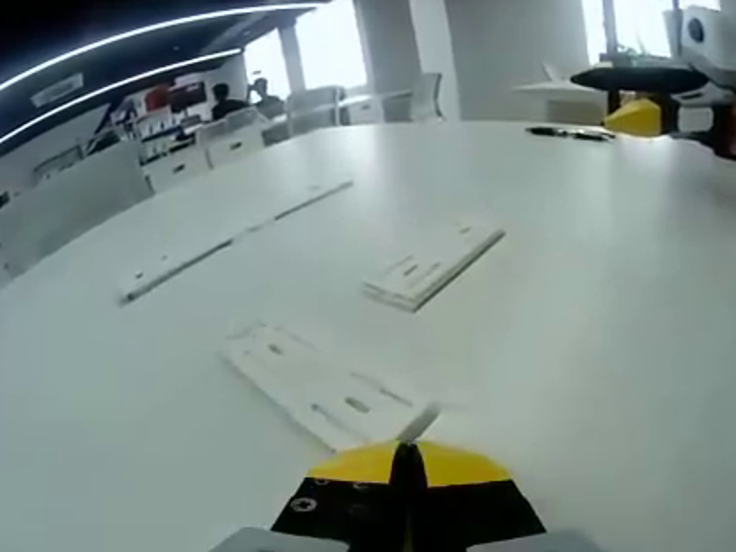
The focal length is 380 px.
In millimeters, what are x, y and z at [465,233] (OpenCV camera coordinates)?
(73, -33, 274)

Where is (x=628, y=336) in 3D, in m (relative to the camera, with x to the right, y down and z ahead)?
(0.124, 0.028, 0.145)

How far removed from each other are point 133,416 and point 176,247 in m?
0.266

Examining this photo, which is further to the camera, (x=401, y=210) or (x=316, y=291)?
(x=401, y=210)

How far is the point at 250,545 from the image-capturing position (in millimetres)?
60

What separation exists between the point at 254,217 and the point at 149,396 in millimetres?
273

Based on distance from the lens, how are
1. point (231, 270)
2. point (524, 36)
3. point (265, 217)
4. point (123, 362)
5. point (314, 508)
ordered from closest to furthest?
point (314, 508) < point (123, 362) < point (231, 270) < point (265, 217) < point (524, 36)

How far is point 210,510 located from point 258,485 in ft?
0.080

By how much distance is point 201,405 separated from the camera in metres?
0.176

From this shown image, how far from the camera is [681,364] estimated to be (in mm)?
119

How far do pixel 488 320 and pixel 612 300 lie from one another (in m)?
0.072

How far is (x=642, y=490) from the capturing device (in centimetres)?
8.3

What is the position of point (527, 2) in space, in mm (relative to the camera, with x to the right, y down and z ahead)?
(1770, -3263, 3217)

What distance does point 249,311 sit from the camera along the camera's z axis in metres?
0.243

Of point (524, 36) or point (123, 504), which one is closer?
point (123, 504)

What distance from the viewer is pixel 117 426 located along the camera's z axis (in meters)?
0.168

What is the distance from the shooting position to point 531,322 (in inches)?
6.80

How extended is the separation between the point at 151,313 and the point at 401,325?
221mm

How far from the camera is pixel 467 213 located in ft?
1.011

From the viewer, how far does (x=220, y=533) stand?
0.109m

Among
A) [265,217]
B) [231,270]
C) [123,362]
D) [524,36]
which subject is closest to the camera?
[123,362]

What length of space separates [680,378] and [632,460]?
51 millimetres

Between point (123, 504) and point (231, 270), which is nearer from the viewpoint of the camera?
point (123, 504)
